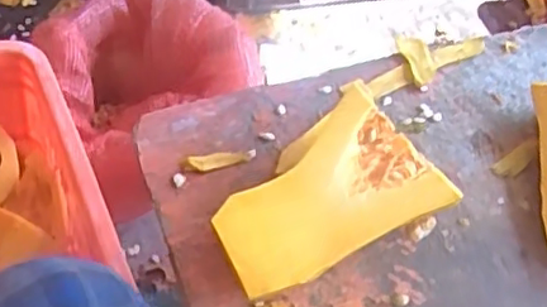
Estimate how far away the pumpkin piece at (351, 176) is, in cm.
52.9
